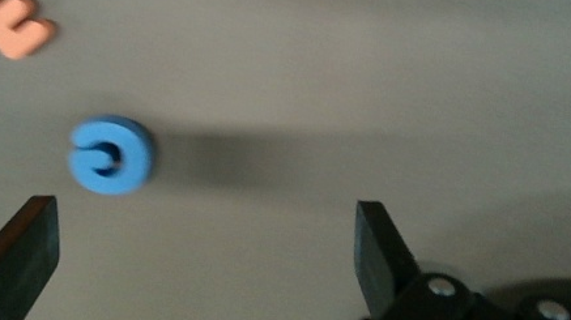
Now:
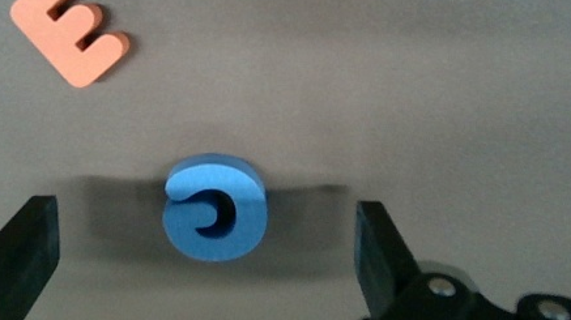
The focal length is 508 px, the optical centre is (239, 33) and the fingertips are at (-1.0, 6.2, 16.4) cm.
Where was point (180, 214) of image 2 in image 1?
[82, 157]
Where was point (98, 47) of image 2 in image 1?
[29, 31]
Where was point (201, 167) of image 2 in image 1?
[101, 125]
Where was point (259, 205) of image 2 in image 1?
[143, 156]
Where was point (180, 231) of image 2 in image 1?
[82, 170]
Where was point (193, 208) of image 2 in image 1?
[91, 154]
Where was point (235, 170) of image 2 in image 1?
[126, 129]
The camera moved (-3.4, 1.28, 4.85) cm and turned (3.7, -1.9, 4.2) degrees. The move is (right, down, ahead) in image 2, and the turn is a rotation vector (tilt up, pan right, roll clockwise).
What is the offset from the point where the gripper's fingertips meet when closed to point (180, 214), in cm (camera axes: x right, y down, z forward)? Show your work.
Same point in image 1: (82, 157)
Lens distortion: small
With the camera's turn undone = (82, 157) rotated by (-3.7, 1.9, -4.2) degrees = (108, 202)
Disparity in x = 108 - 180 = -72 px
Pixels from centre = 108 - 239 = -131 px
Depth = (focal length * move right - pixels from centre * move ahead) / disparity = (508 * (-3.4) - (-131) * 4.85) / (-72) = (-1727.2 - (-635.35)) / (-72) = -1091.85 / (-72) = 15.2 cm
Right of the camera = (x - centre x) * depth / focal length = (180 - 239) * 15.2 / 508 = -1.8 cm
Down from the camera = (y - centre y) * depth / focal length = (214 - 33) * 15.2 / 508 = 5.4 cm
From the fingertips = (right, down, depth) - fingertips = (-1.8, 5.4, 15.2) - (-1.0, 6.2, 16.4) = (-0.8, -0.8, -1.2) cm
Would the fingertips close on that exact spot? yes
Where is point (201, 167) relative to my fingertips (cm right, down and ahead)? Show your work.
Same point in image 1: (101, 125)
Lens distortion: small
With the camera's turn undone = (101, 125) rotated by (-3.7, 1.9, -4.2) degrees = (125, 168)
Disparity in x = 125 - 201 = -76 px
Pixels from centre = 125 - 239 = -114 px
Depth = (focal length * move right - pixels from centre * move ahead) / disparity = (508 * (-3.4) - (-114) * 4.85) / (-76) = (-1727.2 - (-552.9)) / (-76) = -1174.3 / (-76) = 15.5 cm
Right of the camera = (x - centre x) * depth / focal length = (201 - 239) * 15.5 / 508 = -1.2 cm
Down from the camera = (y - centre y) * depth / focal length = (167 - 33) * 15.5 / 508 = 4.1 cm
From the fingertips = (right, down, depth) - fingertips = (-1.2, 4.1, 15.5) - (-1.0, 6.2, 16.4) = (-0.2, -2.1, -0.9) cm
Would the fingertips close on that exact spot? no
